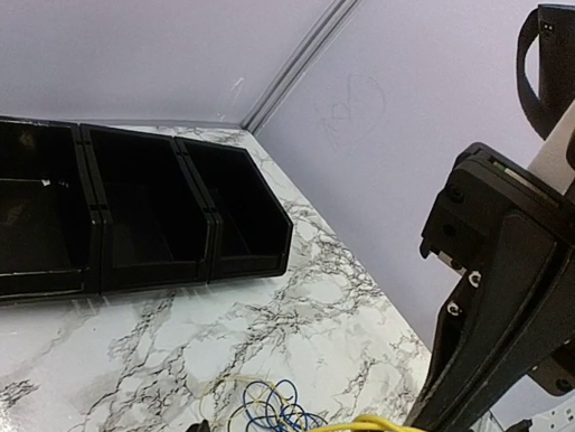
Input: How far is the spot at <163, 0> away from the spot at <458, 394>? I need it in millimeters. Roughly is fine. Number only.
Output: 536
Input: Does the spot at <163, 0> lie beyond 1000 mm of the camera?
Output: no
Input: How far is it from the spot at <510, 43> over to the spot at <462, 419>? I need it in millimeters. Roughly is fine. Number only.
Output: 658
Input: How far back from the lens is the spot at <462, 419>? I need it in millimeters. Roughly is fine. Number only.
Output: 84
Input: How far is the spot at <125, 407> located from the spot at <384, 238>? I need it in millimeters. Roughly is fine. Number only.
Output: 553
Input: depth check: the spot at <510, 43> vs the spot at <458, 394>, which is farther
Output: spot at <510, 43>
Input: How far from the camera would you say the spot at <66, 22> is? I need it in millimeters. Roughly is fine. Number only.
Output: 366
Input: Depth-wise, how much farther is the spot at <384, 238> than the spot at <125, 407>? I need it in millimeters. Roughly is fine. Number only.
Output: 436
